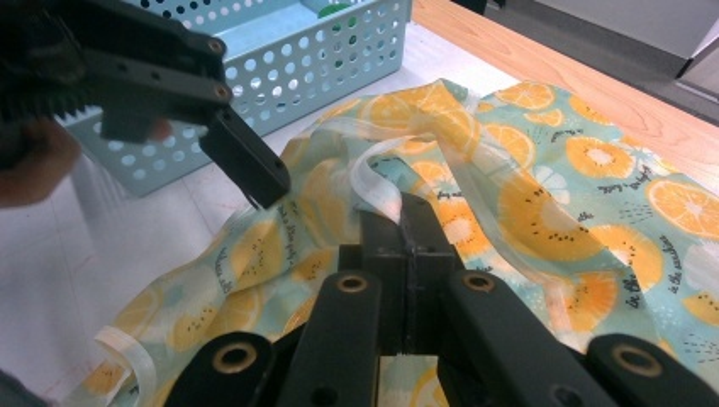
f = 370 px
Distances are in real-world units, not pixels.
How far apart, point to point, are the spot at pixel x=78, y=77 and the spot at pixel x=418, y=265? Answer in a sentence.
It's about 4.7 inches.

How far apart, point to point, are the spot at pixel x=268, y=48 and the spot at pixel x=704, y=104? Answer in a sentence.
It's about 61.3 inches.

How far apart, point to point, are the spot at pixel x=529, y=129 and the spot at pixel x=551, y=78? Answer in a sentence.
It's about 5.3 inches.

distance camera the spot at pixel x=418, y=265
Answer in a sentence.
It's about 3.1 inches away.

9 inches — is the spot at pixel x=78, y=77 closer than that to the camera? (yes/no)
yes

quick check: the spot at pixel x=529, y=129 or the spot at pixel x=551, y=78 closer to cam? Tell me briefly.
Should be the spot at pixel x=529, y=129.

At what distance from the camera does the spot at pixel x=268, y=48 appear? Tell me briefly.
Estimated at 10.2 inches.

